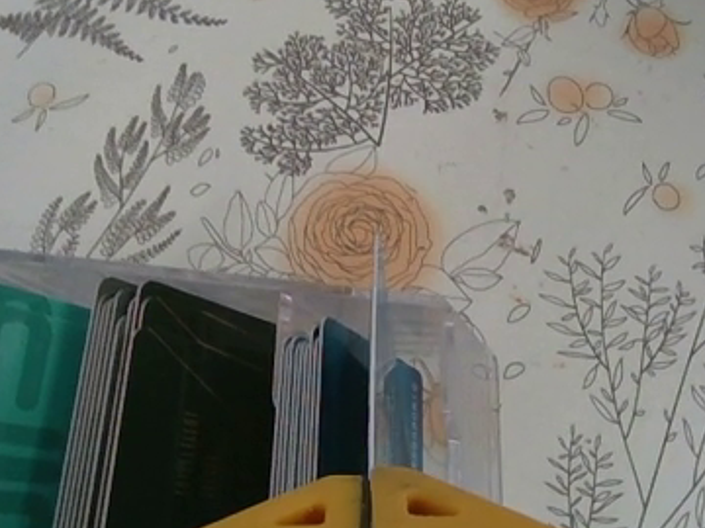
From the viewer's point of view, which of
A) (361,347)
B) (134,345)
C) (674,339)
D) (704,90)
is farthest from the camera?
(704,90)

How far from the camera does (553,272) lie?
0.21 metres

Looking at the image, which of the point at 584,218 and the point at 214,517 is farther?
the point at 584,218

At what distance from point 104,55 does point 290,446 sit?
0.15m

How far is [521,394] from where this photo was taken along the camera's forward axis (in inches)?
7.84

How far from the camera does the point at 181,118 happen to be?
8.83 inches

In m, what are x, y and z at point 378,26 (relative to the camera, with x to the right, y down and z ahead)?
(0.008, -0.074, 0.238)

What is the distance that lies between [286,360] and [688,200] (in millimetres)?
135

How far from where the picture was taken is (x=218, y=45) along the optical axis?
0.23m

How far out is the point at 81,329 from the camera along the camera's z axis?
15.2 centimetres

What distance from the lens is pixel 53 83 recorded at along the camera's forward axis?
0.23 m

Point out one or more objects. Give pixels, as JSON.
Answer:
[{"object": "clear box", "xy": [449, 392]}]

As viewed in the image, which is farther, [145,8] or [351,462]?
[145,8]

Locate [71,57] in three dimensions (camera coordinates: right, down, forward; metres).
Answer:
(-0.085, -0.063, 0.231)

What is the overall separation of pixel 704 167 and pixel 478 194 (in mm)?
68

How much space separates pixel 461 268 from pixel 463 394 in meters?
0.04

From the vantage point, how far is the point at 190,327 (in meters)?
0.15

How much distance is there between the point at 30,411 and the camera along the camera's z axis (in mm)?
141
